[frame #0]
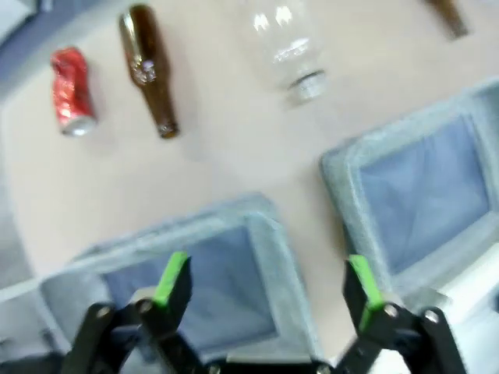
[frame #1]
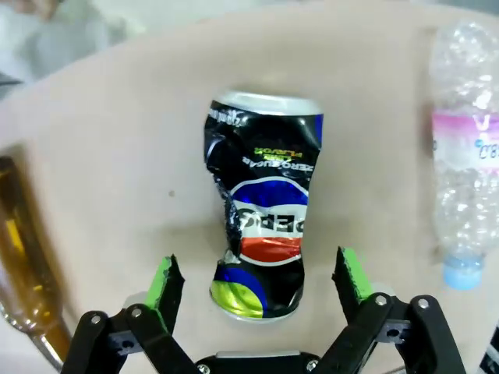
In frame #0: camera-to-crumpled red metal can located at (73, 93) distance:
31.0 centimeters
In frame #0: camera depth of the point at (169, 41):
34.9 centimeters
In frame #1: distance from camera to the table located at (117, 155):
15.6 centimeters
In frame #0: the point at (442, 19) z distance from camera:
32.4 centimeters
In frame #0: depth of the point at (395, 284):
32.7 centimeters
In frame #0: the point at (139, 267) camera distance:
33.9 centimeters
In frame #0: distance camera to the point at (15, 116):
36.6 centimeters
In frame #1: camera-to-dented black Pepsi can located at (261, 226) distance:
13.1 centimeters
